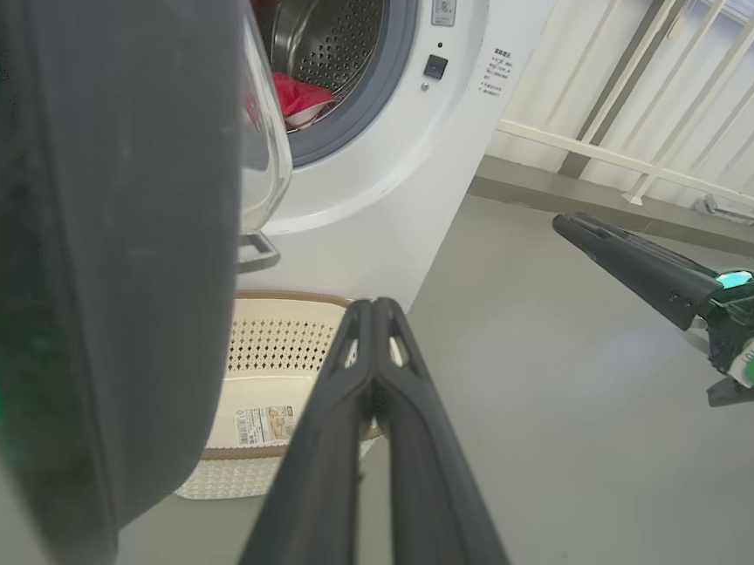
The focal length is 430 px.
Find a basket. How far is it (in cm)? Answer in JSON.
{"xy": [285, 322], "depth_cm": 60.1}
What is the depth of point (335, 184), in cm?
51.8
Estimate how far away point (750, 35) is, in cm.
121.5
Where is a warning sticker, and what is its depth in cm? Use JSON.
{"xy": [265, 424], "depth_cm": 56.1}
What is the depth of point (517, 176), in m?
1.413
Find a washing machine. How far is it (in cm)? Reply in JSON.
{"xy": [401, 18], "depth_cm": 41.7}
